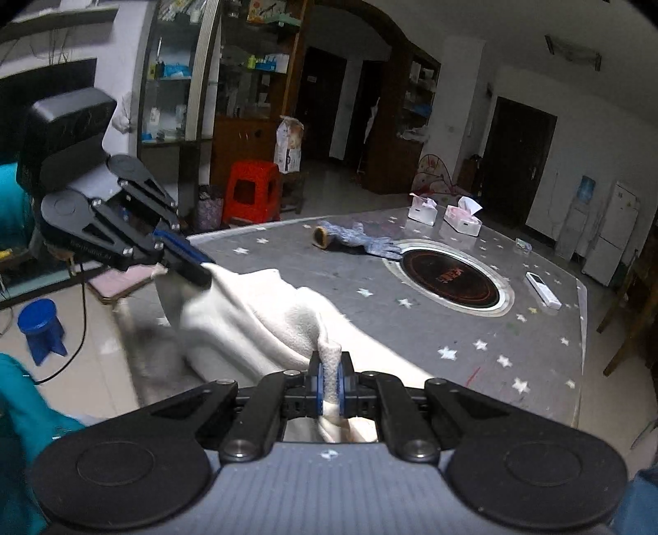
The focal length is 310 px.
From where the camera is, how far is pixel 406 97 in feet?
11.19

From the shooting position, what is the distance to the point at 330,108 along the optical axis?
14.884 feet

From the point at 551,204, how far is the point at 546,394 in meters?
4.79

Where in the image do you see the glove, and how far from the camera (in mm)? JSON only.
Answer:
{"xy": [353, 243], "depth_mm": 601}

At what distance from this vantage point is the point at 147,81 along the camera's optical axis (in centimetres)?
120.2

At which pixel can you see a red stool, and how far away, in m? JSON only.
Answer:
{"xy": [253, 190], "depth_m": 2.097}

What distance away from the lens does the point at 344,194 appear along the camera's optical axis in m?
3.66

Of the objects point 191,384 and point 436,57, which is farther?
point 436,57

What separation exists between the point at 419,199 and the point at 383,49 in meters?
4.48

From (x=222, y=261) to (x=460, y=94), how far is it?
4.47 m

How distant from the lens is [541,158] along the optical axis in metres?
3.59

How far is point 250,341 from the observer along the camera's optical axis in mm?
207

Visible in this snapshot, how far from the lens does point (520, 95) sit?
3.40 metres

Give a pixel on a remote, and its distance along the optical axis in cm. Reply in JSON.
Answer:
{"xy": [543, 290], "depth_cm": 63.8}

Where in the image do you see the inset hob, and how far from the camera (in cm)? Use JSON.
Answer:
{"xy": [450, 278], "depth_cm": 62.0}

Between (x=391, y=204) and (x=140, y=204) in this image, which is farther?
(x=391, y=204)

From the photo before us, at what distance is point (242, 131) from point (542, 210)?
437.3 centimetres

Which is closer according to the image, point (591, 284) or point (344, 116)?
point (591, 284)

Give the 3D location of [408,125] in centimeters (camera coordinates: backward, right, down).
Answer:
(-373.3, 111.1, -221.4)

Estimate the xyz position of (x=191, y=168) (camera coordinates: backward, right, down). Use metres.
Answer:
(-1.802, -0.926, -0.784)

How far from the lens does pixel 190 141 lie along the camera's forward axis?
157.9 centimetres
